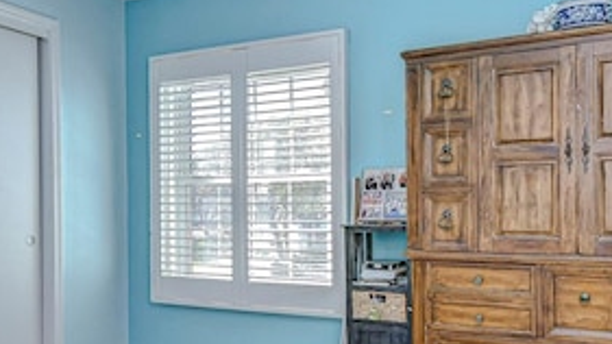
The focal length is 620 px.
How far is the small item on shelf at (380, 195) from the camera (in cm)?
339.6
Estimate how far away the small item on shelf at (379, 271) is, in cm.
329.1
